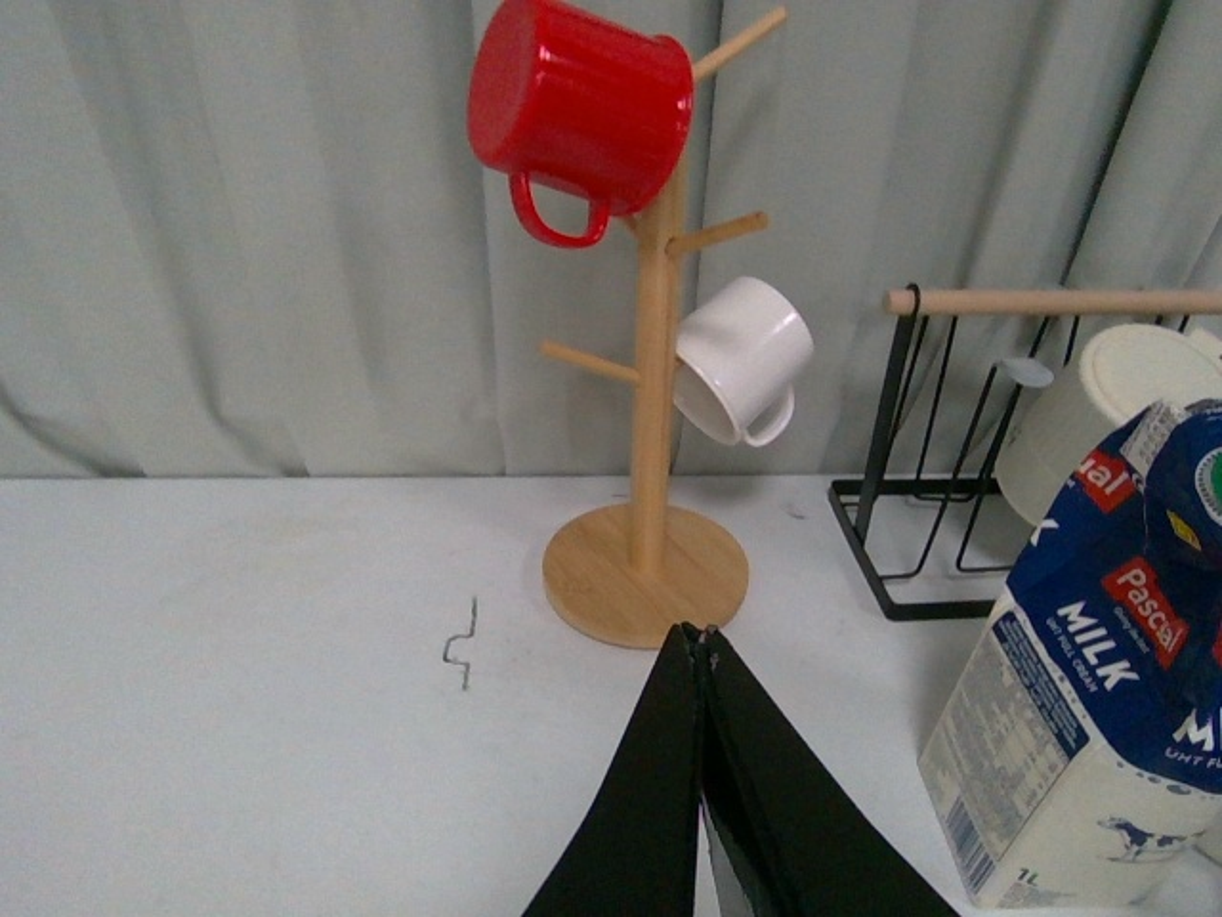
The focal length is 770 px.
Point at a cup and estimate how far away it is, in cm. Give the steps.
Location: (745, 344)
Edge pixels: (714, 438), (764, 284)
Size in pixels = √((764 - 714)² + (438 - 284)²) = 162 px
True size ≈ 8.9 cm
Distance from the camera = focal length · true size / size in pixels = 770 · 8.9 / 162 = 42.3 cm
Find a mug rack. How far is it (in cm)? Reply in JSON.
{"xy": [642, 564], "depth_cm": 45.7}
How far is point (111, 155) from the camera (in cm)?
40.2
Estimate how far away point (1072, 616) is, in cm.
27.9
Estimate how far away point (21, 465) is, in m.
0.55
